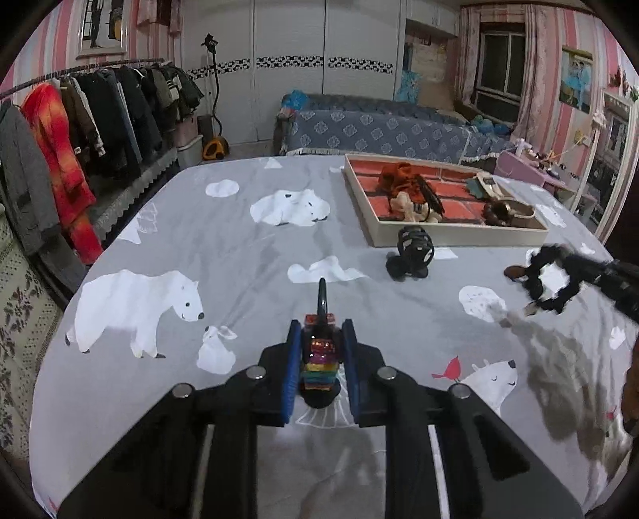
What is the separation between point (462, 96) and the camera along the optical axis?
2415 mm

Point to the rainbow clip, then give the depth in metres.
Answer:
(318,362), 0.100 metres

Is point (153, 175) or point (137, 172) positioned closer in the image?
point (137, 172)

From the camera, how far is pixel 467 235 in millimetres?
274

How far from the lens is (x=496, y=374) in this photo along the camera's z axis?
0.508ft

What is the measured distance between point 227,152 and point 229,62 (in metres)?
1.31

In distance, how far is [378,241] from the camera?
0.896ft

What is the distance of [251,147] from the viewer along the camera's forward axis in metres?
2.95

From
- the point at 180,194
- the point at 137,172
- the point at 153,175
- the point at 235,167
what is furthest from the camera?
the point at 153,175

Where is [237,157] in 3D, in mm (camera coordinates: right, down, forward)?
(-998, -1255, 2656)

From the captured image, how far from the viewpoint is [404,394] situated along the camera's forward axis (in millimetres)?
62

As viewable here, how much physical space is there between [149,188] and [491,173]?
2.80 meters

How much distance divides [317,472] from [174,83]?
8.159 ft

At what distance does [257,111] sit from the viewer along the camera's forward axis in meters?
2.81

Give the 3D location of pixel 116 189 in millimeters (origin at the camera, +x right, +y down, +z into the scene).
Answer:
(-1423, -508, 1222)

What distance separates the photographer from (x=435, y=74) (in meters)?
2.57

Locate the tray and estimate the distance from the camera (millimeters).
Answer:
(459, 239), 278 millimeters

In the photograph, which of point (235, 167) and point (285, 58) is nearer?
point (235, 167)

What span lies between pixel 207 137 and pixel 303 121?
198.4 cm
